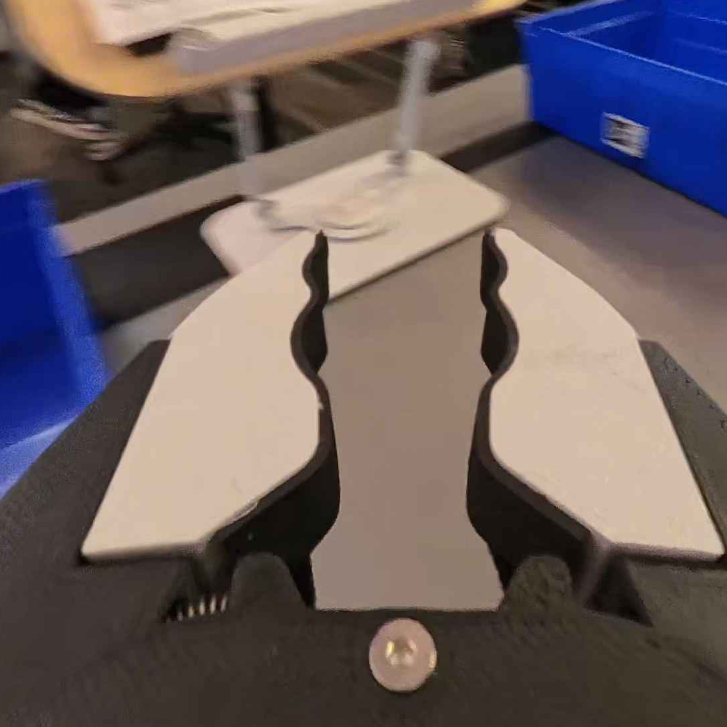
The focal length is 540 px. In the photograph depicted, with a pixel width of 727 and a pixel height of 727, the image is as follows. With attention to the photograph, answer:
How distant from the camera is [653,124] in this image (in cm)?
40.2

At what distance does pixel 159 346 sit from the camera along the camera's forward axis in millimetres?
91

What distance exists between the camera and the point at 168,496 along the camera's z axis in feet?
0.231

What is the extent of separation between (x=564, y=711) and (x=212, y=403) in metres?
0.056

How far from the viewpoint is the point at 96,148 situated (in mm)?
2280

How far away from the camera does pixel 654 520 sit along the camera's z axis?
6.3 centimetres

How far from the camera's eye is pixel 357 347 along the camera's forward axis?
35.5 cm

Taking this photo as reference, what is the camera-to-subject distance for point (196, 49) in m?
0.273

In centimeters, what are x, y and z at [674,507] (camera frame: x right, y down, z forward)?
(3.7, 1.6, 6.4)

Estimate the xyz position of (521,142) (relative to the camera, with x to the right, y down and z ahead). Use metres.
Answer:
(0.166, -0.234, 0.515)

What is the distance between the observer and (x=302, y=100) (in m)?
2.522

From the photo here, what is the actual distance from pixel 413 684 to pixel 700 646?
0.028 metres

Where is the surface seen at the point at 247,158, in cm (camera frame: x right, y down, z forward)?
(-8.4, -15.6, 38.3)

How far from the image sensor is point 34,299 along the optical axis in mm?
391
